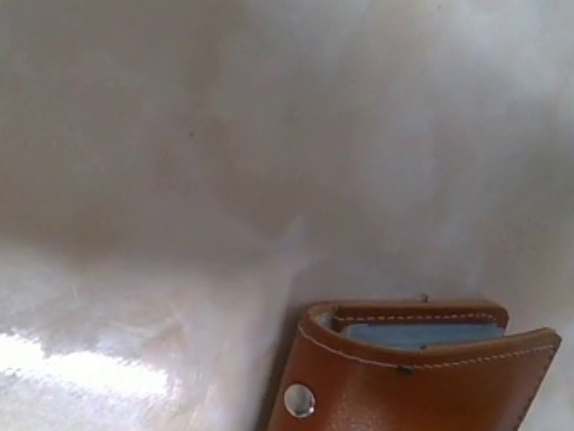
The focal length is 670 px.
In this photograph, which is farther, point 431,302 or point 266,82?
point 431,302

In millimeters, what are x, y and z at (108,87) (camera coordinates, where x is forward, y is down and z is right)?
(101, -20, -27)

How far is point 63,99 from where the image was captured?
0.098 meters

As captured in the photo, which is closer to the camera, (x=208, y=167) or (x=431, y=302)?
(x=208, y=167)

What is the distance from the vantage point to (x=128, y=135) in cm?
10.6

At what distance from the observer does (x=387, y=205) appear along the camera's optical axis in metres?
0.145

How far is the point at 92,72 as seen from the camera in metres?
0.099

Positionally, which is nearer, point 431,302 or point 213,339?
point 213,339

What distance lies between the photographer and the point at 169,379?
12.7 centimetres

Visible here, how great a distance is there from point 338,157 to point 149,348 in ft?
0.168

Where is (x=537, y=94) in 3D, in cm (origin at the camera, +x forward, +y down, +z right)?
(16.0, -2.7, 5.5)

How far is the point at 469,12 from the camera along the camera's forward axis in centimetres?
14.0

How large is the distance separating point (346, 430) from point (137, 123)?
71mm

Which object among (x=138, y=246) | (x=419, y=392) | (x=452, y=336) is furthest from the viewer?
(x=452, y=336)

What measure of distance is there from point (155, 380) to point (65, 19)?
0.221ft

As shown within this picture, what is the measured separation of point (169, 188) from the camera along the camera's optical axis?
0.372ft

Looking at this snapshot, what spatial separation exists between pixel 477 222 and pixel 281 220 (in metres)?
0.056

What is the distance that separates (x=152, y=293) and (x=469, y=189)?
0.078 meters

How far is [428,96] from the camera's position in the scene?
14.1 cm

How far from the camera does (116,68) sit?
0.101 m

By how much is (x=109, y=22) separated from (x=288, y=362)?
74mm

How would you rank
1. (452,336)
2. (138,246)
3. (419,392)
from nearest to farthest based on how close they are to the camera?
1. (138,246)
2. (419,392)
3. (452,336)

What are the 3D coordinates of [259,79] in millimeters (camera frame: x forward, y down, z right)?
(117, -23, -5)
